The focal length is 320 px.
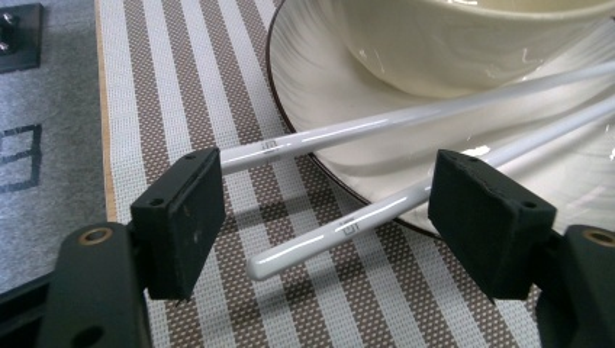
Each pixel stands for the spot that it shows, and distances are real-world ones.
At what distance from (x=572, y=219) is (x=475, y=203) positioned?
0.077 m

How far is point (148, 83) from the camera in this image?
0.556ft

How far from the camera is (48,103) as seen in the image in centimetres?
96.5

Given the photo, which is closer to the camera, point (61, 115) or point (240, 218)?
point (240, 218)

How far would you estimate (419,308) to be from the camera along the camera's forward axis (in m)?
0.125

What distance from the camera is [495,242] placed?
7.3 cm

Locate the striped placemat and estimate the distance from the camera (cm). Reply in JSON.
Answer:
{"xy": [219, 87], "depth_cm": 17.1}

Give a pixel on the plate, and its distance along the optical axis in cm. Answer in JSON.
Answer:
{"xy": [305, 87], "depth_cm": 15.8}

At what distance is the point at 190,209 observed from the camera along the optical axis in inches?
2.97

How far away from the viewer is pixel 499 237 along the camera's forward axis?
2.80 inches

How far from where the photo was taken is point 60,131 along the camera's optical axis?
923mm

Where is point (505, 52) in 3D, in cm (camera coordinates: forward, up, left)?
(10.5, 4.1, -6.7)

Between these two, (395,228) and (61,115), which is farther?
(61,115)

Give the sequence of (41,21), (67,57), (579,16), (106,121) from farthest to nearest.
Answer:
1. (41,21)
2. (67,57)
3. (106,121)
4. (579,16)

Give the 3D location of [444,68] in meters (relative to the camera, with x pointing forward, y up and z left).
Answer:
(0.118, 0.040, -0.052)

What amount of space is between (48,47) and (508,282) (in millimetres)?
1441

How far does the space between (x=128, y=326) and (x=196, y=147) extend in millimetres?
115

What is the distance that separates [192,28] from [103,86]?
0.062 m

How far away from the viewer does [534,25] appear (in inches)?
3.67
